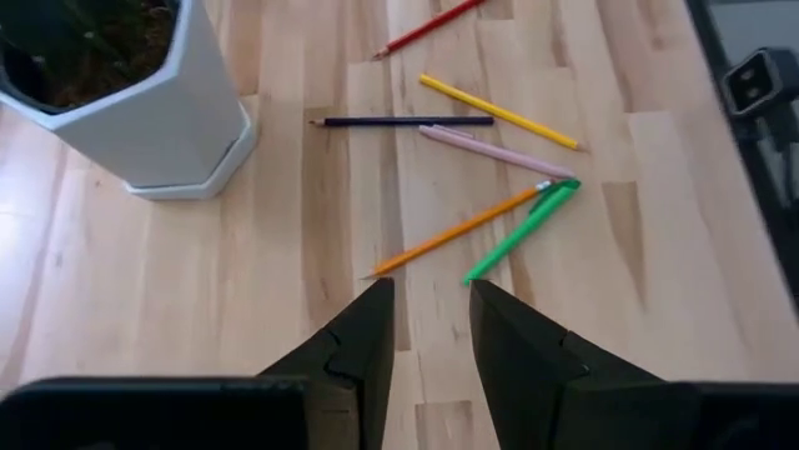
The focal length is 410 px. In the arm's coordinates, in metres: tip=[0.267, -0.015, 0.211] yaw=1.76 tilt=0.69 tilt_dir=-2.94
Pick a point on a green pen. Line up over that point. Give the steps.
Green pen: at (562, 191)
Spot straight below the gripper: (421, 346)
Offset right in the image ~ 0.126 m
Offset up in the image ~ 0.129 m
Image right, in the arm's axes = (cos(yaw), sin(yaw)) = (cos(1.76), sin(1.76)) = (-0.188, 0.982)
Image up, in the arm's axes = (-sin(yaw), cos(yaw)) = (-0.982, -0.188)
Move = offset right * image right + offset up * image up = 0.126 * (-0.188, 0.982) + 0.129 * (-0.982, -0.188) = (-0.150, 0.099) m
Goal = tip + move = (0.267, -0.015) + (-0.150, 0.099) = (0.117, 0.084) m
Distance to move = sqrt((-0.150)**2 + 0.099**2) = 0.180 m
Lined up already (within 0.02 m)? 0.180 >= 0.02, so no
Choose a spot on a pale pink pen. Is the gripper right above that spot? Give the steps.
Pale pink pen: at (456, 138)
Spot straight below the gripper: (421, 346)
Offset right in the image ~ 0.037 m
Offset up in the image ~ 0.185 m
Image right, in the arm's axes = (cos(yaw), sin(yaw)) = (cos(1.76), sin(1.76)) = (-0.188, 0.982)
Image up, in the arm's axes = (-sin(yaw), cos(yaw)) = (-0.982, -0.188)
Move = offset right * image right + offset up * image up = 0.037 * (-0.188, 0.982) + 0.185 * (-0.982, -0.188) = (-0.189, 0.002) m
Goal = tip + move = (0.267, -0.015) + (-0.189, 0.002) = (0.078, -0.013) m
Distance to move = sqrt((-0.189)**2 + 0.002**2) = 0.189 m
Lined up (within 0.02 m)? 0.189 >= 0.02, so no
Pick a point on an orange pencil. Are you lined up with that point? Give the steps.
Orange pencil: at (531, 193)
Spot straight below the gripper: (421, 346)
Offset right in the image ~ 0.100 m
Offset up in the image ~ 0.129 m
Image right, in the arm's axes = (cos(yaw), sin(yaw)) = (cos(1.76), sin(1.76)) = (-0.188, 0.982)
Image up, in the arm's axes = (-sin(yaw), cos(yaw)) = (-0.982, -0.188)
Move = offset right * image right + offset up * image up = 0.100 * (-0.188, 0.982) + 0.129 * (-0.982, -0.188) = (-0.145, 0.074) m
Goal = tip + move = (0.267, -0.015) + (-0.145, 0.074) = (0.122, 0.059) m
Distance to move = sqrt((-0.145)**2 + 0.074**2) = 0.163 m
Lined up (within 0.02 m)? 0.163 >= 0.02, so no
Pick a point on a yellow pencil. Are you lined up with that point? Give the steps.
Yellow pencil: at (497, 111)
Spot straight below the gripper: (421, 346)
Offset right in the image ~ 0.078 m
Offset up in the image ~ 0.214 m
Image right, in the arm's axes = (cos(yaw), sin(yaw)) = (cos(1.76), sin(1.76)) = (-0.188, 0.982)
Image up, in the arm's axes = (-sin(yaw), cos(yaw)) = (-0.982, -0.188)
Move = offset right * image right + offset up * image up = 0.078 * (-0.188, 0.982) + 0.214 * (-0.982, -0.188) = (-0.225, 0.036) m
Goal = tip + move = (0.267, -0.015) + (-0.225, 0.036) = (0.042, 0.021) m
Distance to move = sqrt((-0.225)**2 + 0.036**2) = 0.228 m
Lined up (within 0.02 m)? 0.228 >= 0.02, so no
